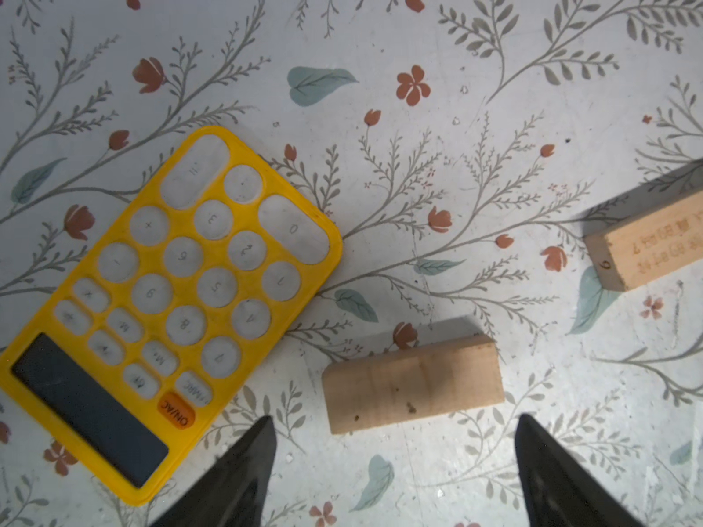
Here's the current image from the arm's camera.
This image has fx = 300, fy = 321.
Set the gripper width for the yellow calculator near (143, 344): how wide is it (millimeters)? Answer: 85 mm.
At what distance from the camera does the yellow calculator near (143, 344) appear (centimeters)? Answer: 12.6 cm.
